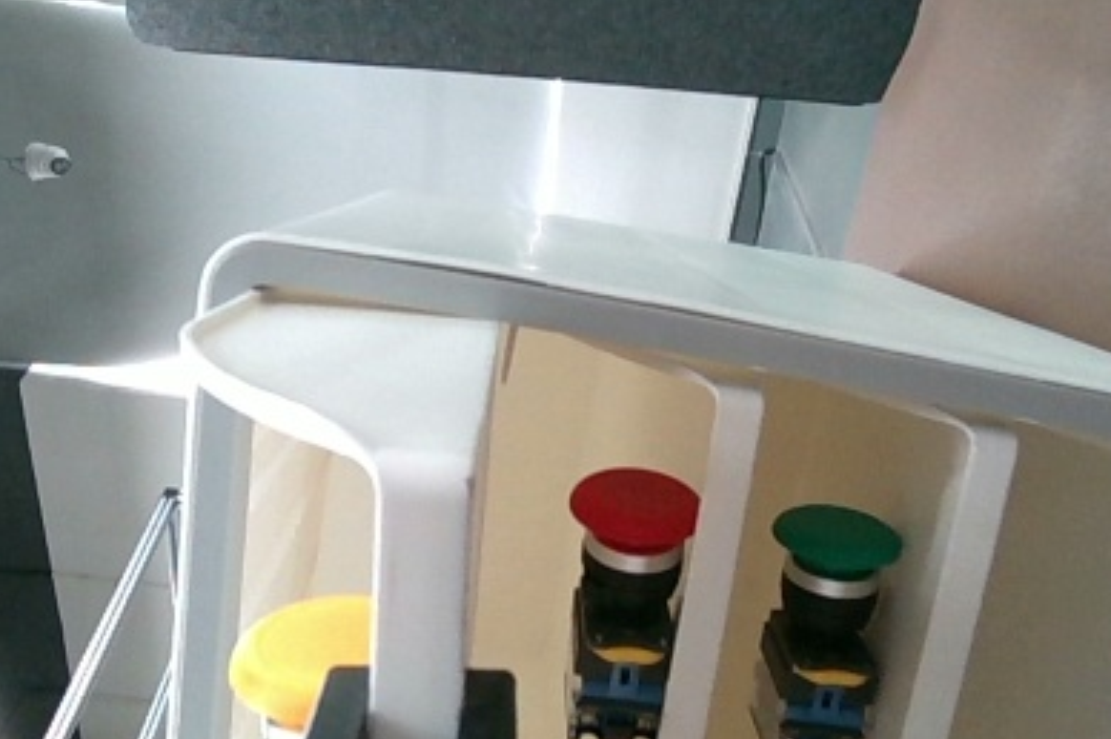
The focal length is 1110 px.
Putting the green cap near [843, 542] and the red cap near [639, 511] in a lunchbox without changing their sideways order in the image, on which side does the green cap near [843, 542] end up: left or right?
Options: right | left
right
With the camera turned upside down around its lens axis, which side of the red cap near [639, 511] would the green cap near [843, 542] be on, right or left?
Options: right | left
left
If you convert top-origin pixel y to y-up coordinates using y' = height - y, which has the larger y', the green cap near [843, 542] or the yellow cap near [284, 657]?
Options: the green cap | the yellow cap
the green cap
